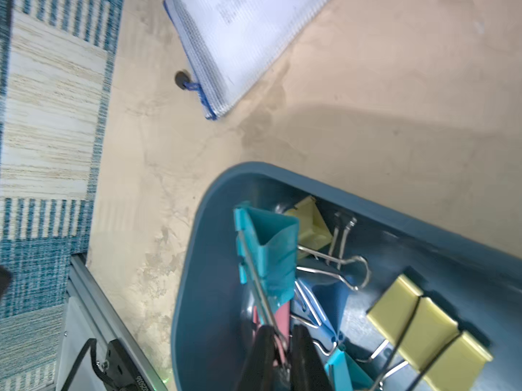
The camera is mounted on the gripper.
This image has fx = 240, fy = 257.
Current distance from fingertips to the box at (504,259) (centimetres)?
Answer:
The straight-line distance between the gripper tips and the box at (504,259) is 8 centimetres.
